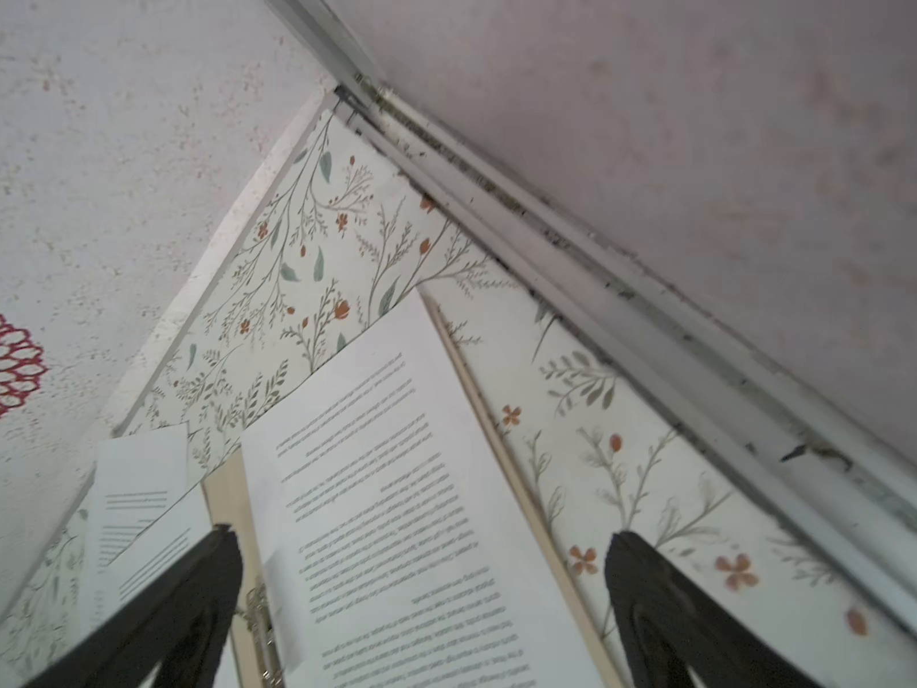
the paper seen at (415, 593) depth (from camera) (m): 0.236
jaw alignment to the paper seen at (415, 593) (m; positive means right and down): [-0.004, +0.151]
